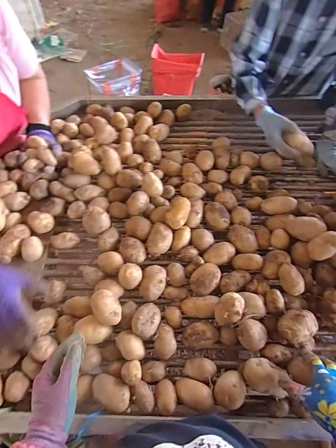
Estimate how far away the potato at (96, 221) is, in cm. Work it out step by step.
Endpoints: (96, 206), (96, 235)
True size ≈ 7.9 cm
Apparent size = 235 - 206 = 29 px
Focal length ≈ 260 px
Depth = focal length * true size / apparent size = 260 * 7.9 / 29 = 70.8 cm
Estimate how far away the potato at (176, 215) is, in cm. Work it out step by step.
Endpoints: (184, 197), (172, 229)
True size ≈ 9.2 cm
Apparent size = sqrt((184 - 172)^2 + (229 - 197)^2) = 34 px
Depth = focal length * true size / apparent size = 260 * 9.2 / 34 = 70.4 cm
